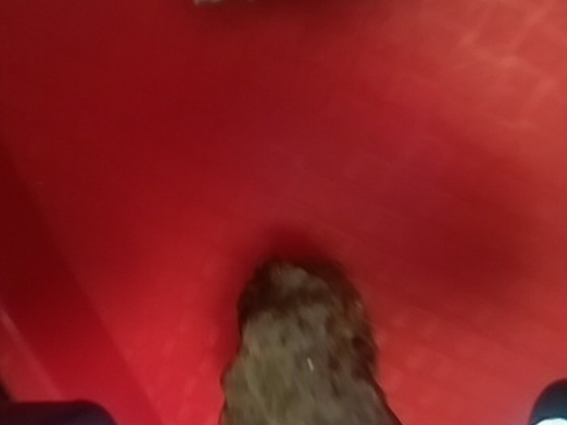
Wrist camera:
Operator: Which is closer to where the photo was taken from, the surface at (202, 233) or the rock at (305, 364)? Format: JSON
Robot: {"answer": "rock at (305, 364)"}
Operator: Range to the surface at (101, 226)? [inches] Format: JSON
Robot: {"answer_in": 4.3}
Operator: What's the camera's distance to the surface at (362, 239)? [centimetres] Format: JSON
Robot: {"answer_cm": 10.4}
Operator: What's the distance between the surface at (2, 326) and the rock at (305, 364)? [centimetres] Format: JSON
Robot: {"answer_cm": 6.3}
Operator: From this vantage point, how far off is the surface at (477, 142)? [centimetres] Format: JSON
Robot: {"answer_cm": 9.5}
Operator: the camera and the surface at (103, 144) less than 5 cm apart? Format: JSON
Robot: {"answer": false}
